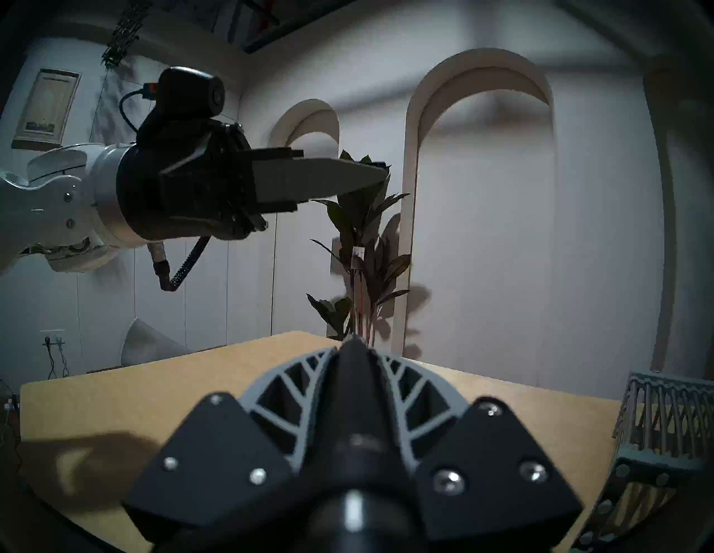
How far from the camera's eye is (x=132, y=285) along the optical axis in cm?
185.5

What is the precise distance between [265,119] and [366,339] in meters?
2.06

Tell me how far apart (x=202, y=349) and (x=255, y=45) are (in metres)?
3.11

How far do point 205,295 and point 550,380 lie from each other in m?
2.61

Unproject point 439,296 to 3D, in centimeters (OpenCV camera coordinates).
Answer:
(53.1, 12.5, 165.3)

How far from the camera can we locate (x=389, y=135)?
63.27 inches

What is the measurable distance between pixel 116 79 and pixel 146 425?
100.05 inches

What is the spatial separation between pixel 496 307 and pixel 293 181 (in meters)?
1.57

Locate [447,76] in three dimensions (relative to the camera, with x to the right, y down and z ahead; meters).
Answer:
(0.592, -1.254, 1.536)

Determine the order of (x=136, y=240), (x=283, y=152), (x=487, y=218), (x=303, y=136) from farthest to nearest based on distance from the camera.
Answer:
(x=303, y=136), (x=487, y=218), (x=136, y=240), (x=283, y=152)

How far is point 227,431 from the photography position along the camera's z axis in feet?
0.20

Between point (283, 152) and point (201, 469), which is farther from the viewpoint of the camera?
point (283, 152)

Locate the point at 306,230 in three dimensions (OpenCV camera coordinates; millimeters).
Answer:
(-386, -382, 2234)

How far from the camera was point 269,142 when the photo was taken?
226.9 centimetres

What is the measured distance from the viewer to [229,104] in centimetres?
234.2

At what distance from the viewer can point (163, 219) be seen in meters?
0.16

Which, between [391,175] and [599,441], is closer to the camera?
[599,441]

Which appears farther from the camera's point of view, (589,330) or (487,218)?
(487,218)

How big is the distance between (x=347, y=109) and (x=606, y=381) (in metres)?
2.15

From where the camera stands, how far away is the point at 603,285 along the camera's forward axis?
1.03 m

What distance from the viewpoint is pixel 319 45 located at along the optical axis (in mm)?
1924

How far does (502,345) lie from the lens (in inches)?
57.20

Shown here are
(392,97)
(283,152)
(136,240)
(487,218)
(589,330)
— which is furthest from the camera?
(392,97)
